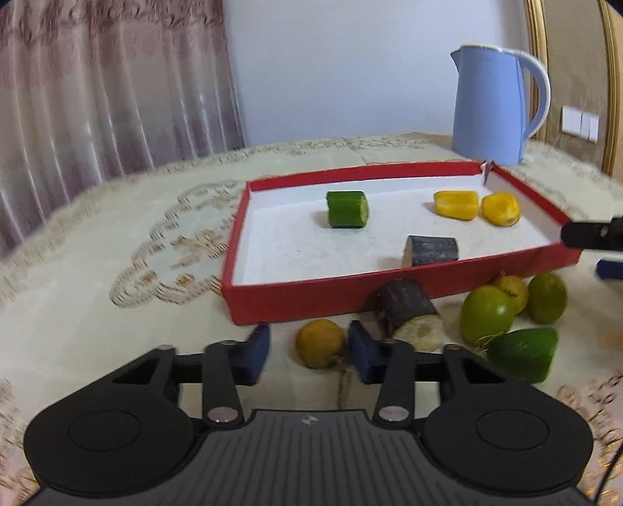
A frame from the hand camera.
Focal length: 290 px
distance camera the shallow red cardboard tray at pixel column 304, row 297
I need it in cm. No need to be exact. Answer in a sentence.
The range from the camera to the shallow red cardboard tray at pixel column 304, row 297 is 17 centimetres.
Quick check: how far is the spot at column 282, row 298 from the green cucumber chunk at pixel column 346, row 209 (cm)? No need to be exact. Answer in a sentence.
Between the spot at column 282, row 298 and the green cucumber chunk at pixel column 346, row 209, the distance is 12 centimetres.
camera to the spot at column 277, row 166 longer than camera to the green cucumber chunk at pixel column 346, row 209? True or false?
true
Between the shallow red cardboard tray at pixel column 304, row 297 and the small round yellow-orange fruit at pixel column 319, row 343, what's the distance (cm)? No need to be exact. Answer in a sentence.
In the real scene, the shallow red cardboard tray at pixel column 304, row 297 and the small round yellow-orange fruit at pixel column 319, row 343 are separated by 4 centimetres, point to point.
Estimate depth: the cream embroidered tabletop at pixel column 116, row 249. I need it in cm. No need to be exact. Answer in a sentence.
The cream embroidered tabletop at pixel column 116, row 249 lies at roughly 29 centimetres from the camera.
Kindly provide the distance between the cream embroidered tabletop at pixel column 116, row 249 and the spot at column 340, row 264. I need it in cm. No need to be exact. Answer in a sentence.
In the real scene, the cream embroidered tabletop at pixel column 116, row 249 and the spot at column 340, row 264 are separated by 26 centimetres, point to point.
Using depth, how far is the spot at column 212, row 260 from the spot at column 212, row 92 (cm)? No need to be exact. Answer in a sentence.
The spot at column 212, row 92 lies at a distance from the spot at column 212, row 260 of about 118 centimetres.
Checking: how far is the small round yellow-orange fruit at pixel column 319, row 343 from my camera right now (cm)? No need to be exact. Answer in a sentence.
The distance between the lens and the small round yellow-orange fruit at pixel column 319, row 343 is 14 centimetres.
